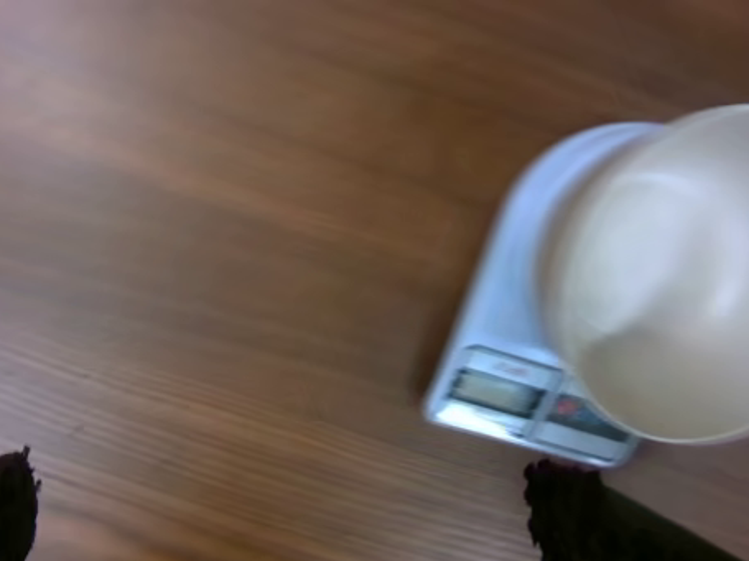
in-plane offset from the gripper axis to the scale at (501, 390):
right: 13.6 centimeters, then down: 14.0 centimeters
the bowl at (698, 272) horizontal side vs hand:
right
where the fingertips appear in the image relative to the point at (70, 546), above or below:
above
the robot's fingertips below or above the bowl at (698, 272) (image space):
below
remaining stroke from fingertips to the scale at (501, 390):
22.1 centimeters
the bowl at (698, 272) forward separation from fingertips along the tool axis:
23.0 centimeters
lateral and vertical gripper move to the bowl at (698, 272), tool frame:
right: 24.7 centimeters, then down: 5.7 centimeters
